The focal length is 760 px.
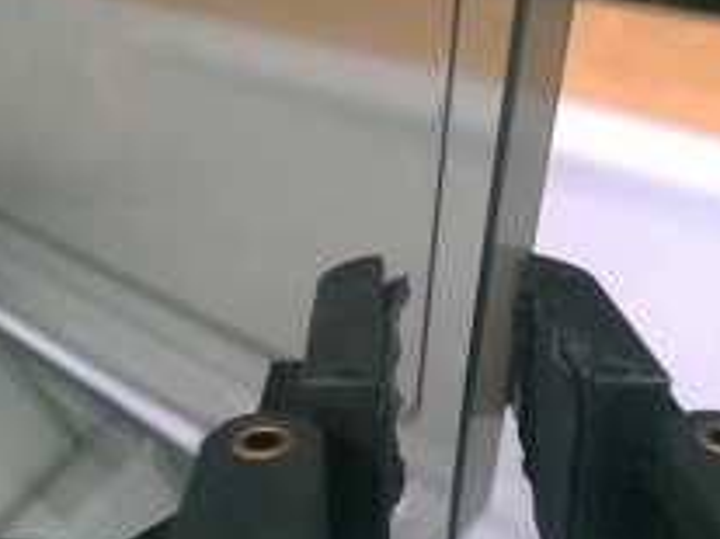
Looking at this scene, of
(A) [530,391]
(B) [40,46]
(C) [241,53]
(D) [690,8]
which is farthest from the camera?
(D) [690,8]

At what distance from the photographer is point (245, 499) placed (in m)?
0.060

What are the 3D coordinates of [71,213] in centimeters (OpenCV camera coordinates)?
(-6.6, -1.3, 17.5)

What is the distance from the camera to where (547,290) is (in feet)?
0.302

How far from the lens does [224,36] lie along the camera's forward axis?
0.117 meters

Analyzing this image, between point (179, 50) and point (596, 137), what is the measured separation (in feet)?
0.463

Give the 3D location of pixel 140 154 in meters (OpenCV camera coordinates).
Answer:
(-0.043, -0.023, 0.150)

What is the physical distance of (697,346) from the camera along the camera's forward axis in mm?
168

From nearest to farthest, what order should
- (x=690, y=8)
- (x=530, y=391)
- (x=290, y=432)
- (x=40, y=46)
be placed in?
(x=290, y=432)
(x=530, y=391)
(x=40, y=46)
(x=690, y=8)

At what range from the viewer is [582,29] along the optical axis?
0.307 m

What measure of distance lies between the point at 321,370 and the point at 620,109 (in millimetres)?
225

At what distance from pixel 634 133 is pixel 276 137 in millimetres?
145

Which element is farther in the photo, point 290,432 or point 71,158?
point 71,158

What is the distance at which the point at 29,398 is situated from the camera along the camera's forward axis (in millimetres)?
161

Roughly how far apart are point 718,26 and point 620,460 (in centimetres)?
27.3

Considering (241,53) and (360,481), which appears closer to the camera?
(360,481)

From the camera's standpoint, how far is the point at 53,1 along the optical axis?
0.495ft

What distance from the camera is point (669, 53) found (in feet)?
0.933

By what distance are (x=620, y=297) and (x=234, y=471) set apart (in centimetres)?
14.0

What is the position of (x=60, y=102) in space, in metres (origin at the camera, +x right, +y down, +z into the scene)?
(-0.064, -0.036, 0.164)

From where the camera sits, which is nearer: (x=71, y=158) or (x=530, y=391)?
(x=530, y=391)

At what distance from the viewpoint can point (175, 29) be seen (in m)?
0.126
